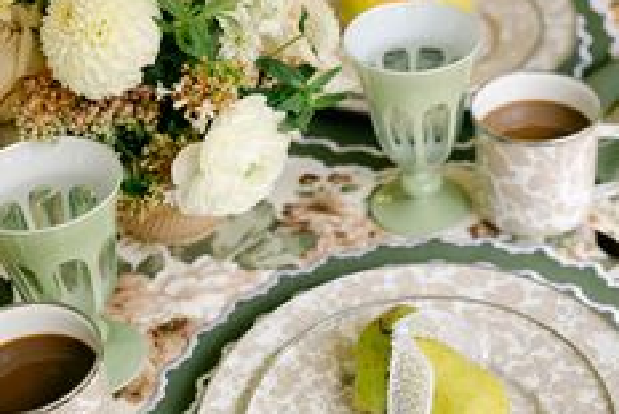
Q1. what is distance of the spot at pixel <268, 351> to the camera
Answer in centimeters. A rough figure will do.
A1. Looks like 116 cm.

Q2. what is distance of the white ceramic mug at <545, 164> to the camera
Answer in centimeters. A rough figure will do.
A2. Looks like 121 cm.

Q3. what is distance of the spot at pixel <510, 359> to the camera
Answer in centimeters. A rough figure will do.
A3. Looks like 113 cm.

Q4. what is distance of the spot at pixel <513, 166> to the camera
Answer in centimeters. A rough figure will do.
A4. Looks like 121 cm.

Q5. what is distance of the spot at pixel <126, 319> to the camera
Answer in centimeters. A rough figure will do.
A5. Looks like 122 cm.

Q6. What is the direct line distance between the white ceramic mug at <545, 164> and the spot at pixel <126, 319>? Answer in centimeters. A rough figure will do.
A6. About 29 cm.

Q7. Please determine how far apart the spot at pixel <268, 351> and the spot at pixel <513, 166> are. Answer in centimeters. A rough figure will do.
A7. About 20 cm.

